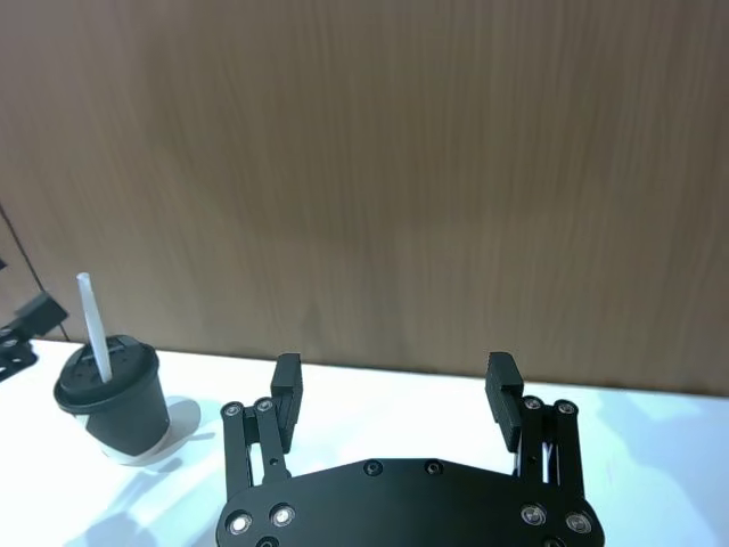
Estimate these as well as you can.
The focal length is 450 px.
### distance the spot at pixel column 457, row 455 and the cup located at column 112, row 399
320 mm

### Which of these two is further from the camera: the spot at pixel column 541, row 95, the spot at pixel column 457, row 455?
the spot at pixel column 457, row 455

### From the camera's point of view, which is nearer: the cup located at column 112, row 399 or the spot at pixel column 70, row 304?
the cup located at column 112, row 399

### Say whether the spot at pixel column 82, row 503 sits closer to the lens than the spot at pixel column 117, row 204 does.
yes

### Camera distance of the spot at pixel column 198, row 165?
447 mm

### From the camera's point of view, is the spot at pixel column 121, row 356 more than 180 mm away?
yes

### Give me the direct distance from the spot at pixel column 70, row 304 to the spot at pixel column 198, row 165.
316 mm

